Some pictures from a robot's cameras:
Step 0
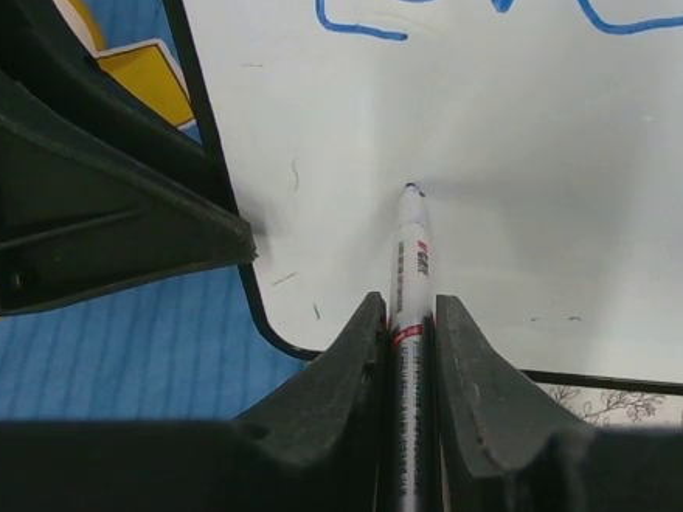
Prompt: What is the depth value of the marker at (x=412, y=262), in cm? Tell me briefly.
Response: Around 16.3 centimeters.

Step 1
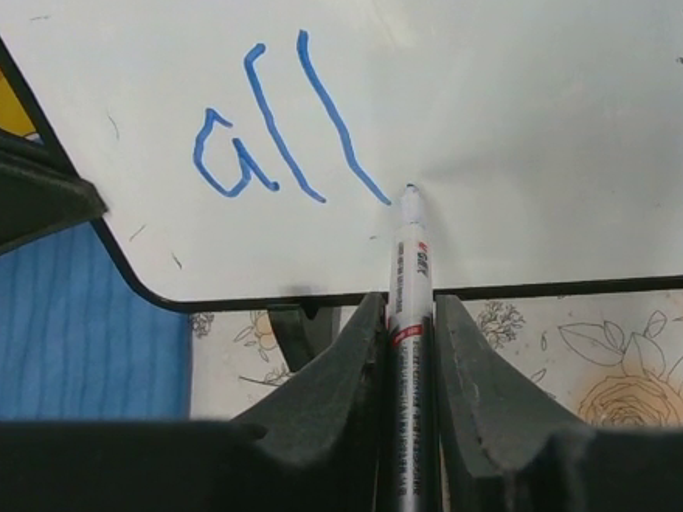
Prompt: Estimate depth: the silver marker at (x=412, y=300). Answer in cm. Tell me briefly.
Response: About 14.2 centimeters from the camera.

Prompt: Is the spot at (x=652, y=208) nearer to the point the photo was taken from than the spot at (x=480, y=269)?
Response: Yes

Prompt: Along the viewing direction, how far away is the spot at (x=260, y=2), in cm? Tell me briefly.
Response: About 18.7 centimeters from the camera.

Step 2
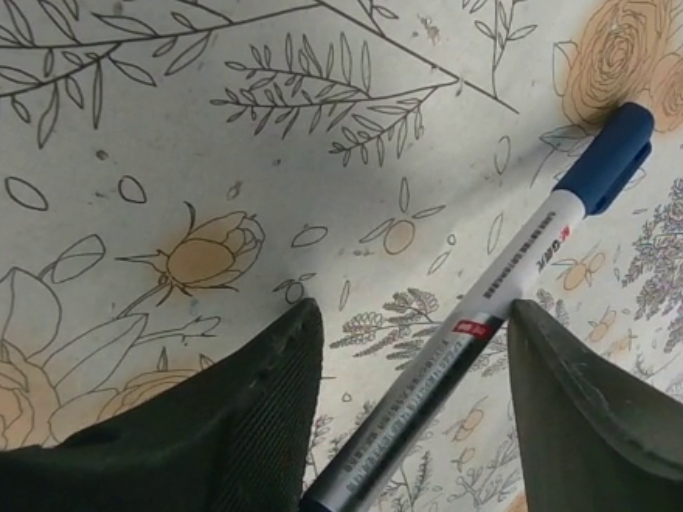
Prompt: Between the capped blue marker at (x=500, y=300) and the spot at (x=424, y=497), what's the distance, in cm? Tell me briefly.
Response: They're about 12.5 centimeters apart.

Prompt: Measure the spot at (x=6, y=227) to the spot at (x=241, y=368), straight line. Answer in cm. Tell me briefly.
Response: That's roughly 4.1 centimeters.

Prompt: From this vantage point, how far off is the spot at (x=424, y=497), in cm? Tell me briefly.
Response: 24.1 centimeters from the camera.

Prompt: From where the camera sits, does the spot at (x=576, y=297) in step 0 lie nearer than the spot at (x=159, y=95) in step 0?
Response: Yes

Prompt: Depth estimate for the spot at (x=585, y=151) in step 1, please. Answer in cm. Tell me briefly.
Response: Depth: 19.1 centimeters.

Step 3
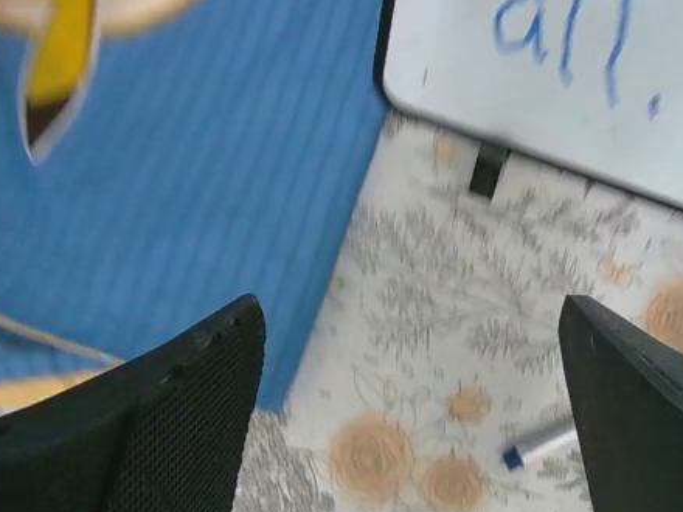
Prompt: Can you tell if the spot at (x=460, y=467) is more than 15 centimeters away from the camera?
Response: Yes

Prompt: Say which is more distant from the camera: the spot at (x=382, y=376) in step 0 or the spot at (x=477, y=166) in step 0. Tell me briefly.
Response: The spot at (x=477, y=166) in step 0 is deeper.

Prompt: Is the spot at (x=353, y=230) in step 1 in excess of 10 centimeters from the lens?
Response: Yes

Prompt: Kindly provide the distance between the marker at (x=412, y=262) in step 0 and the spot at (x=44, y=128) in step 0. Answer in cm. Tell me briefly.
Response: Close to 11.7 centimeters.

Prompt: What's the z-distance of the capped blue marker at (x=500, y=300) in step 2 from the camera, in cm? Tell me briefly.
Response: Close to 14.2 centimeters.

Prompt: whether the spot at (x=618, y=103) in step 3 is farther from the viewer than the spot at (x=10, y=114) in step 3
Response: No

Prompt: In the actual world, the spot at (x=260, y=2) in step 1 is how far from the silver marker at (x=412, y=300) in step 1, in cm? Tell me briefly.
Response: approx 9.9 centimeters

